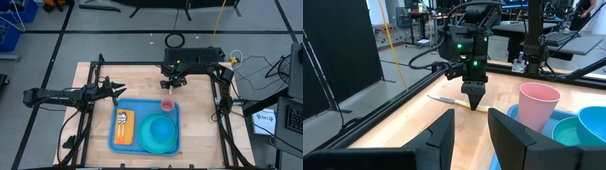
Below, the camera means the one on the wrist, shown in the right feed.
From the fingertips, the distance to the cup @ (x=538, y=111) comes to 27.5 cm.
